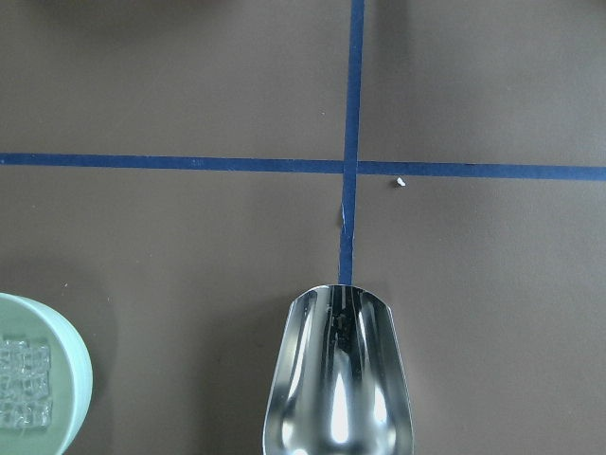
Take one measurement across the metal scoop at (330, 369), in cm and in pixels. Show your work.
Real span ≈ 8.8 cm
Opposite edges: (275, 369), (402, 369)
Apparent span = 402 − 275 = 127 px
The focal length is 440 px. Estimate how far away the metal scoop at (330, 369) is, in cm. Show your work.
Distance from the camera = focal length × real span / apparent span = 440 × 8.8 / 127 = 30.5 cm
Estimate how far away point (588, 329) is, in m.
0.311
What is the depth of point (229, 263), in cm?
34.0
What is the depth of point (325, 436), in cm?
29.6
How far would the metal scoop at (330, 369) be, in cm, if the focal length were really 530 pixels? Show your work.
Distance from the camera = focal length × real span / apparent span = 530 × 8.8 / 127 = 36.7 cm
